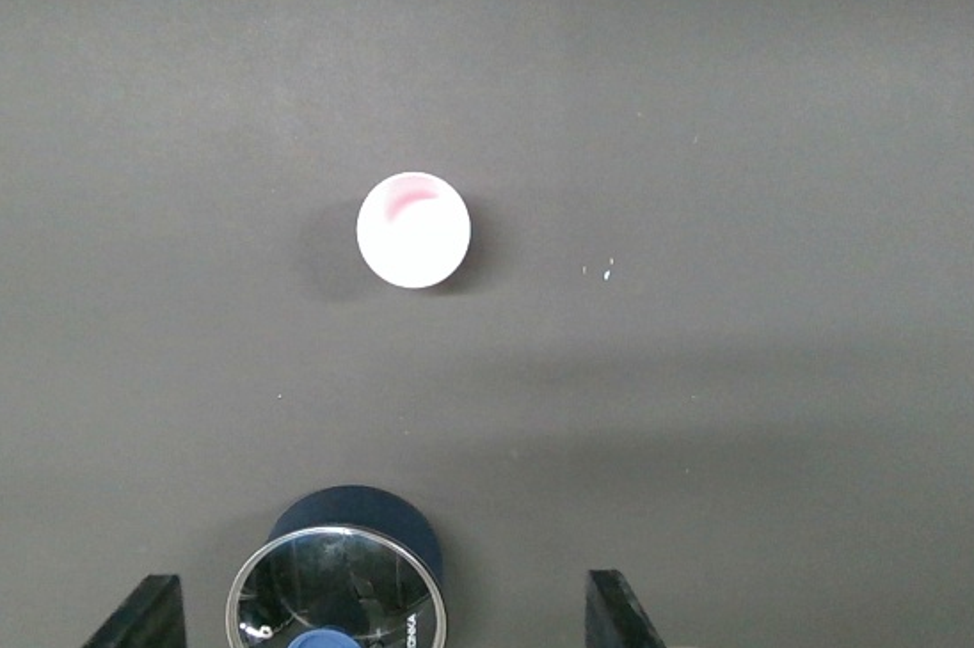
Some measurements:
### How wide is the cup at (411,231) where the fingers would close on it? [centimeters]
7.7 cm

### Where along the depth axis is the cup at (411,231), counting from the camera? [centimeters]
51.2 cm

